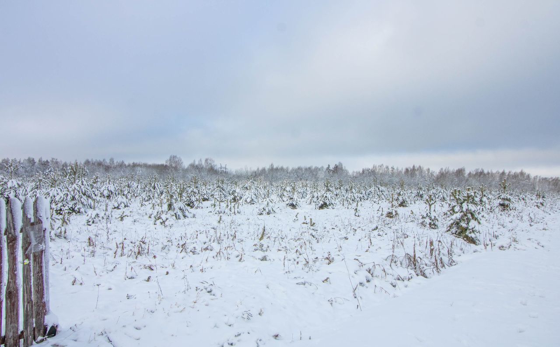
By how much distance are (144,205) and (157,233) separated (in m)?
8.95

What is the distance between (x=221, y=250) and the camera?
292 inches

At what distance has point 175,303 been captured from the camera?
13.8 feet

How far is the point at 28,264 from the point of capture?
9.25 ft

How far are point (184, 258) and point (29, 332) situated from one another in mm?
3919

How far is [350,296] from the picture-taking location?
4.79 m

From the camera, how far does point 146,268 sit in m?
5.84

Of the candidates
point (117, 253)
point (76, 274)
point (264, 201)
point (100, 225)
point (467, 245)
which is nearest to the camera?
point (76, 274)

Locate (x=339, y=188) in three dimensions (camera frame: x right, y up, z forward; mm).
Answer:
(6873, -1762, 26469)

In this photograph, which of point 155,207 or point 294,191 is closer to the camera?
point 155,207

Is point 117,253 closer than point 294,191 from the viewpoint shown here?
Yes

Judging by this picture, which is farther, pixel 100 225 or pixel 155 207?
pixel 155 207

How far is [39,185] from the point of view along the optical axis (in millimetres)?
12328

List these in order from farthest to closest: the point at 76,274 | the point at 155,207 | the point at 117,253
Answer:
the point at 155,207
the point at 117,253
the point at 76,274

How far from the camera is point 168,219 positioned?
1206 centimetres

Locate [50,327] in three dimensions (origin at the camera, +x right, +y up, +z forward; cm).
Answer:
(-308, -206, 308)

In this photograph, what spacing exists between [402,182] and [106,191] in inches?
952

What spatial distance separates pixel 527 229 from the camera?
37.0ft

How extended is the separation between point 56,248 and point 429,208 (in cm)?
1554

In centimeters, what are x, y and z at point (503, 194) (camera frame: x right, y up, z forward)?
(1660, -159, 1709)

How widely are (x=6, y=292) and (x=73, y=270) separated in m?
3.45

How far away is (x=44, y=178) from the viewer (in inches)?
749

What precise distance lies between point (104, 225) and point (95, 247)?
4.39 m
